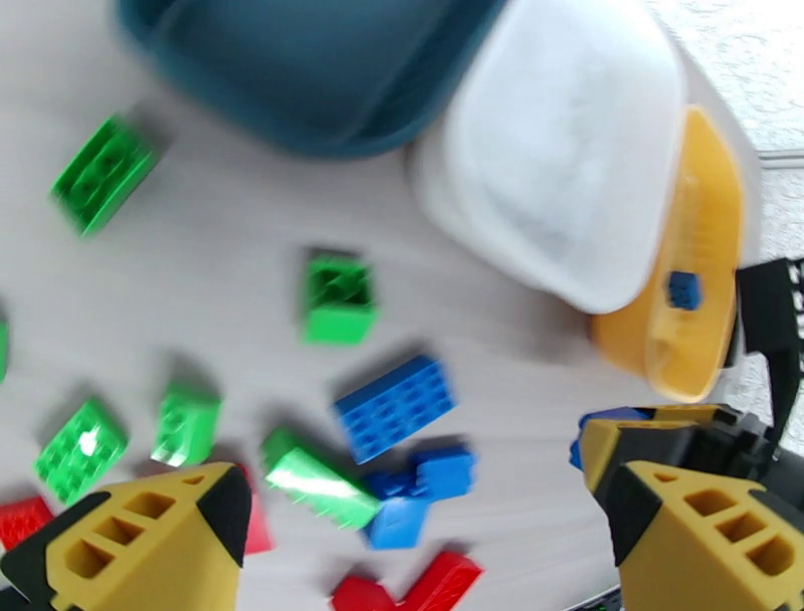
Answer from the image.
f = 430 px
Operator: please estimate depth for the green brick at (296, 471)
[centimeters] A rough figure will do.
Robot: Maybe 19 cm.
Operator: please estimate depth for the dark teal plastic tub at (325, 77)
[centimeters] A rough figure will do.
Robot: Maybe 20 cm.
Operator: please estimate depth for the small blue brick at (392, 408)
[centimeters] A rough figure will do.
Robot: Maybe 22 cm.
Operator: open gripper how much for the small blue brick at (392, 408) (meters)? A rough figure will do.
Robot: Just about 0.04 m.
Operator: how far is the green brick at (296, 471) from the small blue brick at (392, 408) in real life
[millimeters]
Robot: That's roughly 62 mm.
